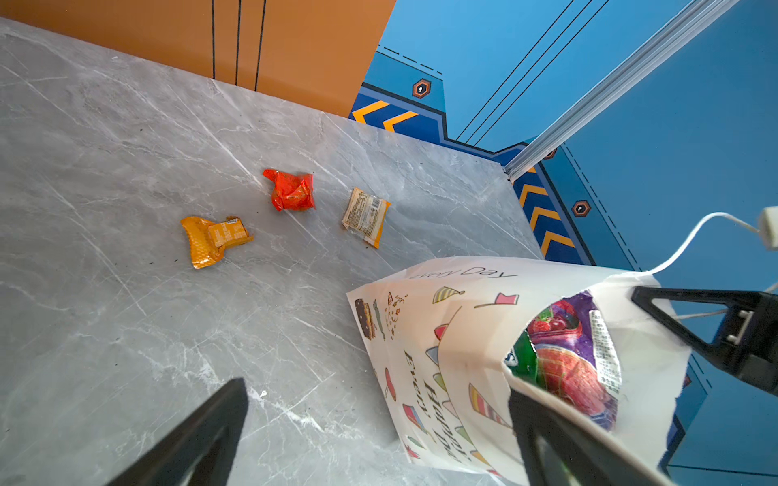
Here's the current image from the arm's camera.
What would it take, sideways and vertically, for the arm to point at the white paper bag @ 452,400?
Right by 0.054 m, down by 0.099 m

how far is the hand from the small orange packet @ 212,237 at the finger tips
About 0.353 m

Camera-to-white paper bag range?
About 0.197 m

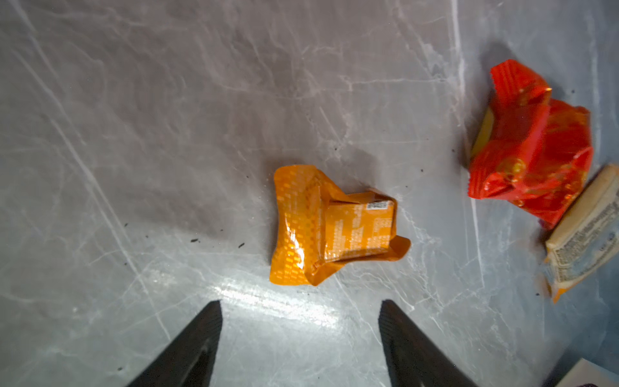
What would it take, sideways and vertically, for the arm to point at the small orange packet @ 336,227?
Right by 0.020 m, up by 0.017 m

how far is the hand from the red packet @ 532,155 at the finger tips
About 0.149 m

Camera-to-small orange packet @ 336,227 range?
About 0.118 m

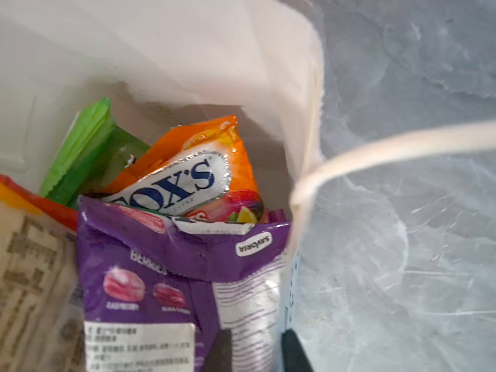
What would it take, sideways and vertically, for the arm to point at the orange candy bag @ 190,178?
Left by 0.038 m, up by 0.010 m

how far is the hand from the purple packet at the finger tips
About 0.061 m

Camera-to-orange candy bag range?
About 0.178 m

